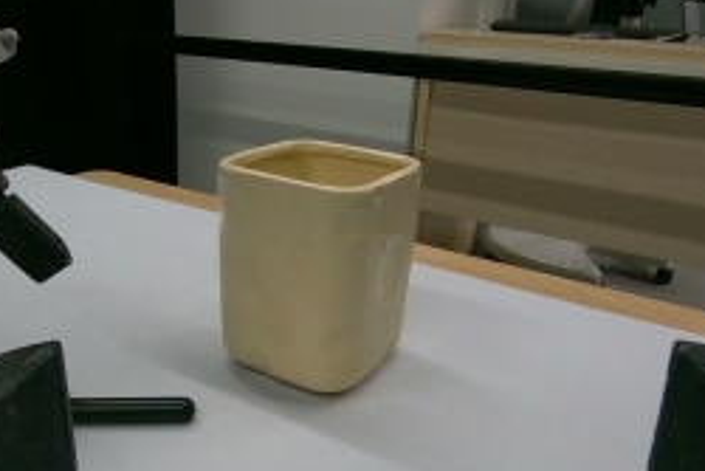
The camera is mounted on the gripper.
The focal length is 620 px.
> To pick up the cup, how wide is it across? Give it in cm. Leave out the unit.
9.5
